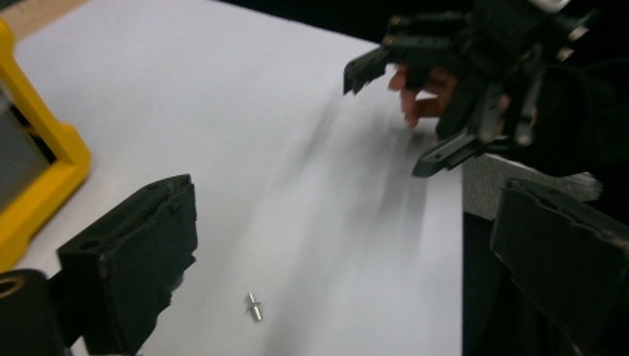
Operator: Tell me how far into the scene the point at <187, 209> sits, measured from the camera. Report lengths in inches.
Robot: 3.4in
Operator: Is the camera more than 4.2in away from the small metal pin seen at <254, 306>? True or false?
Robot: true
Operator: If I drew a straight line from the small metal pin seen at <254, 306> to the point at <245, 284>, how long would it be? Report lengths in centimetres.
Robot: 1.7cm
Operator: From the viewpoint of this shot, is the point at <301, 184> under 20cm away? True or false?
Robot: false
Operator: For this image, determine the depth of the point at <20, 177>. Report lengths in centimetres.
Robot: 21.4cm
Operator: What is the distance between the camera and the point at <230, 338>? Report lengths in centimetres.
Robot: 20.7cm
